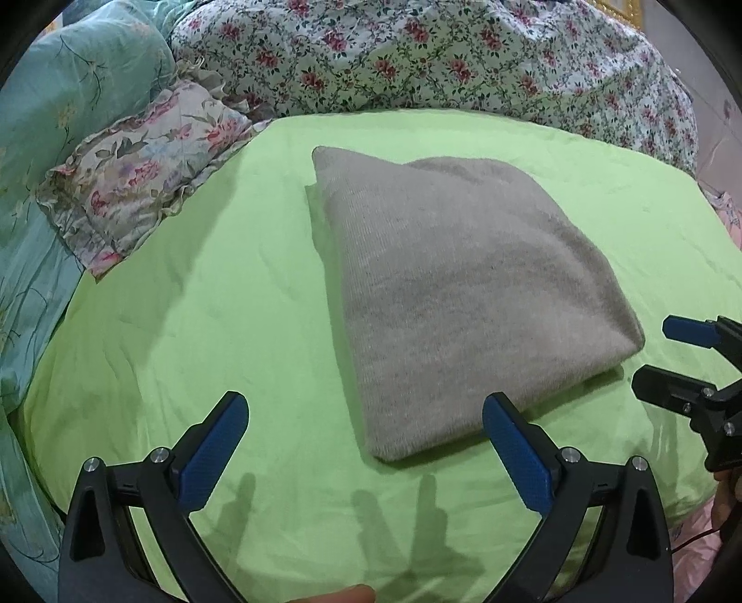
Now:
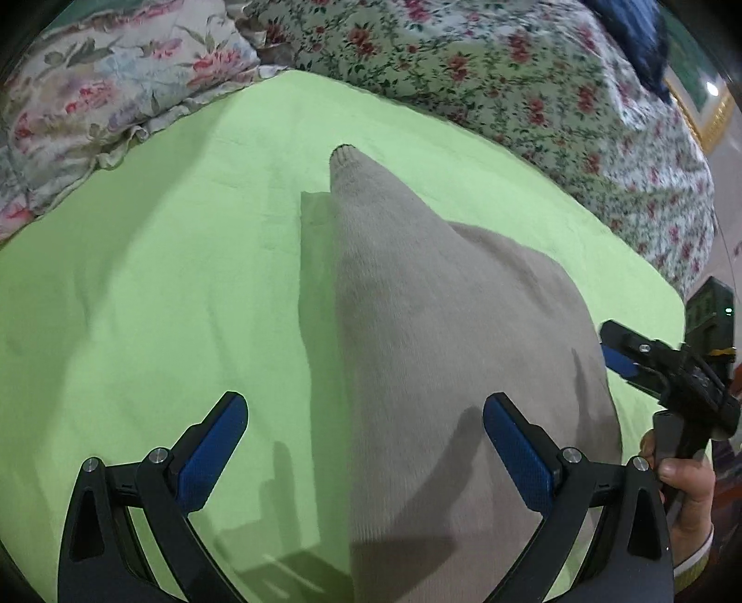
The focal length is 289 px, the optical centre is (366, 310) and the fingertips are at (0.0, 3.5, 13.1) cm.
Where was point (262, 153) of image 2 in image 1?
[273, 172]
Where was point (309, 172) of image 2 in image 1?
[307, 172]
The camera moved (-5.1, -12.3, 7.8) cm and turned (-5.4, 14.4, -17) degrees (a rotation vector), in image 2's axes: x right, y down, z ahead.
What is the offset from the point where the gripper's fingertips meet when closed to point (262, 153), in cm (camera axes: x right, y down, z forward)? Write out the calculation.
In image 1: (273, 172)
Lens distortion: too large to triangulate
Estimated depth ≈ 23.5 cm
Right of the camera ≈ -10.1 cm
Down from the camera ≈ -15.1 cm
From the fingertips = (right, down, depth) - fingertips = (-10.1, -15.1, 23.5) - (0.0, 3.5, 13.1) = (-10.1, -18.6, 10.4) cm
If I closed now, would that point be between the fingertips? no
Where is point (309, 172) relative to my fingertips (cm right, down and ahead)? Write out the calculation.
In image 1: (307, 172)
Lens distortion: too large to triangulate
Estimated depth ≈ 24.0 cm
Right of the camera ≈ -5.3 cm
Down from the camera ≈ -12.7 cm
From the fingertips = (right, down, depth) - fingertips = (-5.3, -12.7, 24.0) - (0.0, 3.5, 13.1) = (-5.3, -16.2, 10.9) cm
If I closed now, would that point be between the fingertips? no
